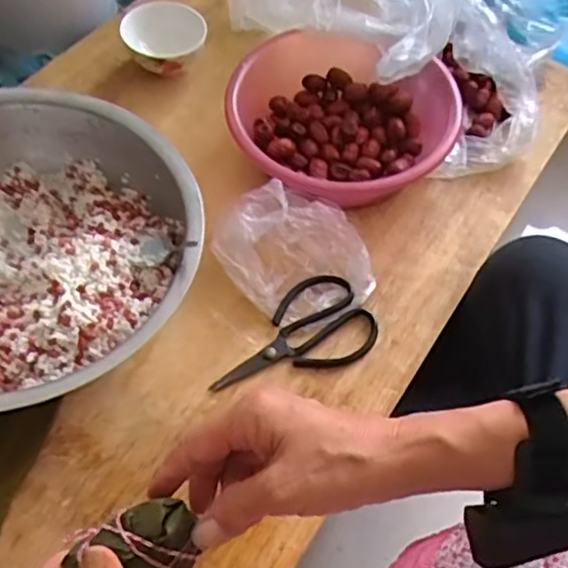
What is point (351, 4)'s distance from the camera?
69.3 centimetres

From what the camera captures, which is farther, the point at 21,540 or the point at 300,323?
the point at 300,323

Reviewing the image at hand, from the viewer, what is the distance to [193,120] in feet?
2.387

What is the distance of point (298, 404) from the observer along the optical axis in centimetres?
34.6

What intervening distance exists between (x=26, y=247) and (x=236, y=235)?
203 millimetres

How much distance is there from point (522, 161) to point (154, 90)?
420 mm

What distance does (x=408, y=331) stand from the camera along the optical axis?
1.939 ft

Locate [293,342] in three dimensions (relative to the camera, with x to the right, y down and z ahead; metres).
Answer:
(0.009, 0.053, 0.579)

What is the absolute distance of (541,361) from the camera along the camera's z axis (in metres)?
0.518

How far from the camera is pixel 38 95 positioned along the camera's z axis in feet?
1.998

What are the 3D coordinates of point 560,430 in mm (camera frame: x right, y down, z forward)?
(135, 71, 311)

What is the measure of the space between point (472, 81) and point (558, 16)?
276 millimetres

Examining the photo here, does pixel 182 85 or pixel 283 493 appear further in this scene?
pixel 182 85

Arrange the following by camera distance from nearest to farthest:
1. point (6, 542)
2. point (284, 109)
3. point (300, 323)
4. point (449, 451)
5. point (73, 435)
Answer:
point (449, 451)
point (6, 542)
point (73, 435)
point (300, 323)
point (284, 109)

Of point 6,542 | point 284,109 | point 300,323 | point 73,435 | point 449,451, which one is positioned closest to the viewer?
point 449,451

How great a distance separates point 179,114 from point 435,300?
35.2 cm

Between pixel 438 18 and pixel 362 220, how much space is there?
209mm

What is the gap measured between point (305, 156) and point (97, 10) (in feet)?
1.151

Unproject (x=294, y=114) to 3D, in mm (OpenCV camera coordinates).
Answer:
(11, -186, 709)

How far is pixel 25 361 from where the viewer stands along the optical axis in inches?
19.14

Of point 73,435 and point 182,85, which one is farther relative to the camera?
point 182,85

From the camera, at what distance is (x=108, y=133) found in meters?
0.616

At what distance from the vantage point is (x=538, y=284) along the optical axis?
52.7 cm
